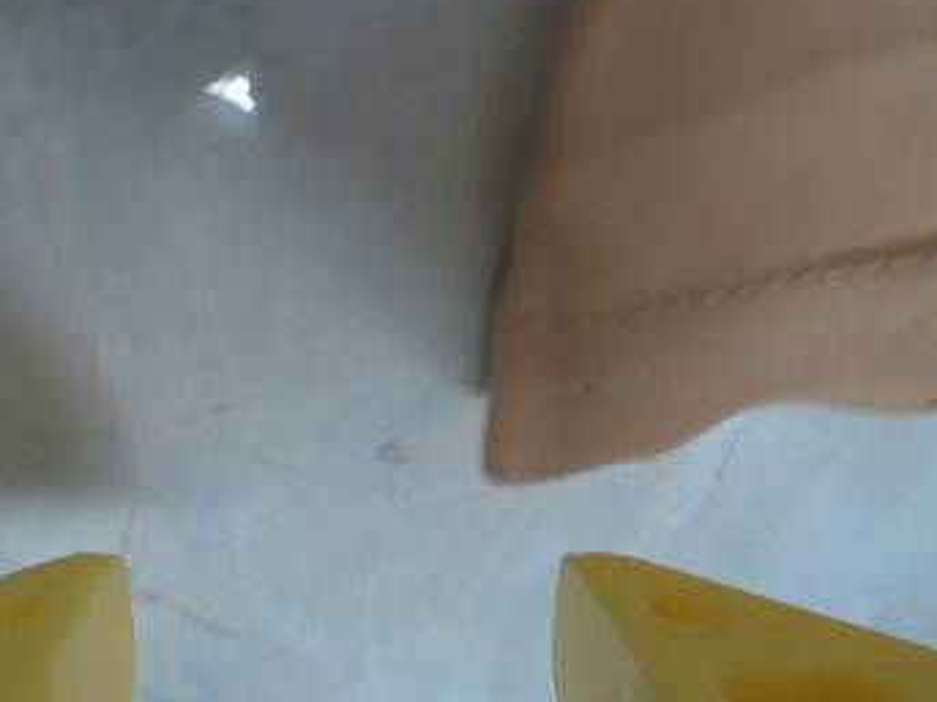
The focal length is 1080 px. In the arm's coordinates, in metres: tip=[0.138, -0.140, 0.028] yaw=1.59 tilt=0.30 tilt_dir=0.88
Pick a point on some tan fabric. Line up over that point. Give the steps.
Tan fabric: at (880, 148)
Going straight down, the gripper lands at: (306, 477)
Gap right in the picture ≈ 0.051 m
Gap up in the picture ≈ 0.032 m
Picture right, in the arm's axes = (cos(yaw), sin(yaw)) = (cos(1.59), sin(1.59)) = (-0.019, 1.000)
Picture up, in the arm's axes = (-sin(yaw), cos(yaw)) = (-1.000, -0.019)
Move = gap right × picture right + gap up × picture up = 0.051 × (-0.019, 1.000) + 0.032 × (-1.000, -0.019) = (-0.033, 0.050) m
Goal = tip + move = (0.138, -0.140) + (-0.033, 0.050) = (0.105, -0.090) m
Length of the move = √((-0.033)² + 0.050²) = 0.060 m
Lined up before moving (within 0.02 m)? 0.060 ≥ 0.02, so no
